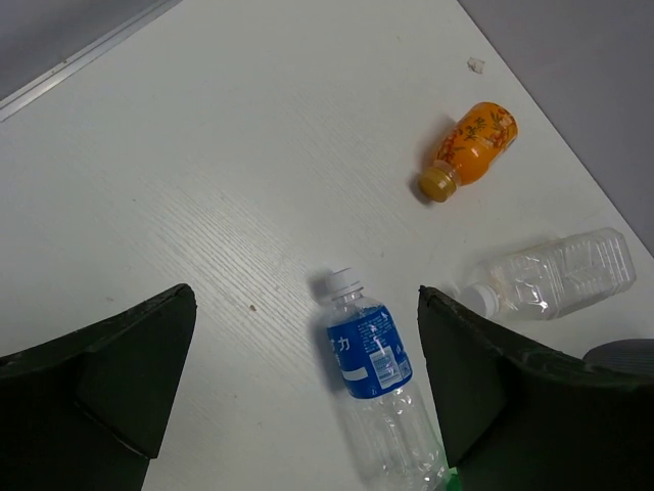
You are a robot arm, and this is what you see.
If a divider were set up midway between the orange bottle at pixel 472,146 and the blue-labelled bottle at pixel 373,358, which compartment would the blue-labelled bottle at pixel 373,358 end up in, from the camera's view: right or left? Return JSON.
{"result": "left"}
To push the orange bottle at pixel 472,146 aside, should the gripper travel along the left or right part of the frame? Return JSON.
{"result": "right"}
